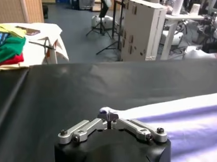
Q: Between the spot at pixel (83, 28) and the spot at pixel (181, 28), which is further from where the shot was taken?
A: Farther: the spot at pixel (83, 28)
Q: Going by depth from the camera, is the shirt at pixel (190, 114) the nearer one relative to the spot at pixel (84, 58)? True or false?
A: true
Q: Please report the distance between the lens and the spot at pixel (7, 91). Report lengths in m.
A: Approximately 0.38 m.
